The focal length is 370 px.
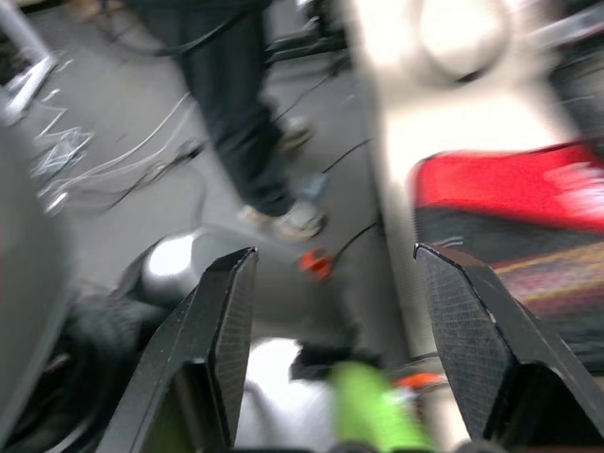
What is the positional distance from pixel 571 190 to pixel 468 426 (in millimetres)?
156

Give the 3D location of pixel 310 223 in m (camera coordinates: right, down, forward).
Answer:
(0.040, -0.010, 1.127)

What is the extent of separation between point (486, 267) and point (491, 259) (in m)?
0.10

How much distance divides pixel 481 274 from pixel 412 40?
0.849 ft

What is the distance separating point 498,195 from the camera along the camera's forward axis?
0.611 ft

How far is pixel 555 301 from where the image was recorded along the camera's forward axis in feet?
0.51

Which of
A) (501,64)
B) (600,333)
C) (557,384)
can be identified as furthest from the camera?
(501,64)

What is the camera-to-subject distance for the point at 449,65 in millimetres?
261

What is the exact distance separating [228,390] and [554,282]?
0.498 feet

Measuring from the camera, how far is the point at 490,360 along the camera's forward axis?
6.8 cm

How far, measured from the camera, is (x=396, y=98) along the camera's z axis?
255 millimetres

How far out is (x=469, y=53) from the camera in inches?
10.35

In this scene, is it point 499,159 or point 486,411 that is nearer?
point 486,411

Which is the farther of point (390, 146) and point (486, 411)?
point (390, 146)

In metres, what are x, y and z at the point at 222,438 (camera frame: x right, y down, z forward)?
(-0.014, 0.040, 0.070)

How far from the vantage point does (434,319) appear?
0.10 m

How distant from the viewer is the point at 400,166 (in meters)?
0.22

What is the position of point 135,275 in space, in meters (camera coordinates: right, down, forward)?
(-0.146, 0.044, 0.332)

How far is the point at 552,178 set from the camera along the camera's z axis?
0.19 metres

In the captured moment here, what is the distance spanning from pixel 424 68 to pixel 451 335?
0.23 metres

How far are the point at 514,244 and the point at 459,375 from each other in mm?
114

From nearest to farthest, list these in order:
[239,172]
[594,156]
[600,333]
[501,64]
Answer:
[600,333] → [594,156] → [501,64] → [239,172]

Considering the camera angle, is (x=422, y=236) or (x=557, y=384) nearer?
(x=557, y=384)
